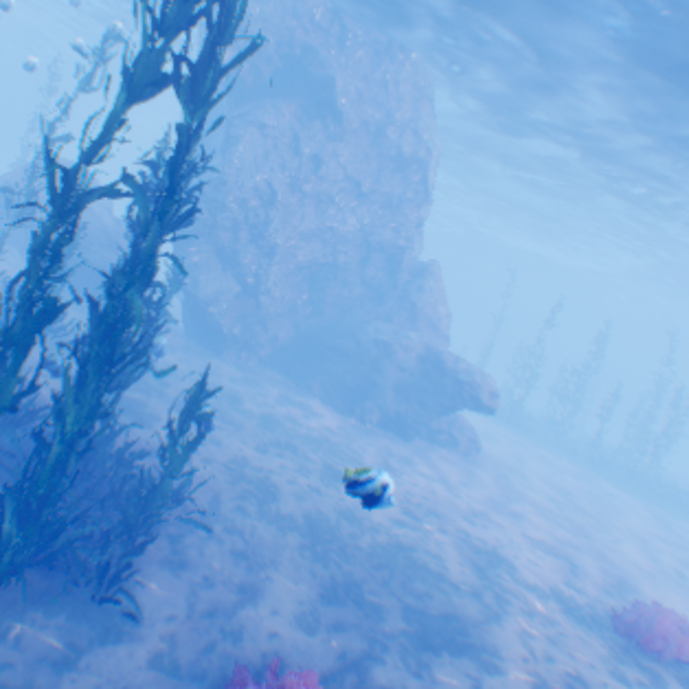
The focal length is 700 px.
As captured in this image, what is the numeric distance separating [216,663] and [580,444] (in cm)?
3900

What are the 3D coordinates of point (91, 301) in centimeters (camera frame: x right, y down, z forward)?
(-331, -60, 889)

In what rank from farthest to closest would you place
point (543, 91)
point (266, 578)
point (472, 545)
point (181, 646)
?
point (543, 91)
point (472, 545)
point (266, 578)
point (181, 646)

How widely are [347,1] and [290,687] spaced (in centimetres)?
2081

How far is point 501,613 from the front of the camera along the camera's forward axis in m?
12.9

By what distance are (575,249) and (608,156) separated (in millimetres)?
27631

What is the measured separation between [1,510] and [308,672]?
4392 millimetres

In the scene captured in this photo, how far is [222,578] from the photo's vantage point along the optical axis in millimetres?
10977

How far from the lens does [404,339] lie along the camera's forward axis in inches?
924

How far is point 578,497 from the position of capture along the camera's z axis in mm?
27126

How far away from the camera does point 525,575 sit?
1534cm

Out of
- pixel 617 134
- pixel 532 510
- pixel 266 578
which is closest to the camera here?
pixel 266 578

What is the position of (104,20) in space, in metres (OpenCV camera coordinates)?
(-15.29, -20.60, 40.86)

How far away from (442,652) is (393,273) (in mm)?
16882

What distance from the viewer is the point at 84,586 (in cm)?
986

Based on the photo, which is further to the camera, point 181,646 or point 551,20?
point 551,20

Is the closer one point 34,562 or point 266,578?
point 34,562

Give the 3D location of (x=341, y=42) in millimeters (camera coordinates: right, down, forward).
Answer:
(-143, -11112, 24328)

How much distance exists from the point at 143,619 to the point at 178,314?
1857cm

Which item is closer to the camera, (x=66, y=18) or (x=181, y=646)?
(x=181, y=646)

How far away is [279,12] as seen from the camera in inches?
892

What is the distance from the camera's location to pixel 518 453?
3121 centimetres

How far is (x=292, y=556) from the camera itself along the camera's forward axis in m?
12.2
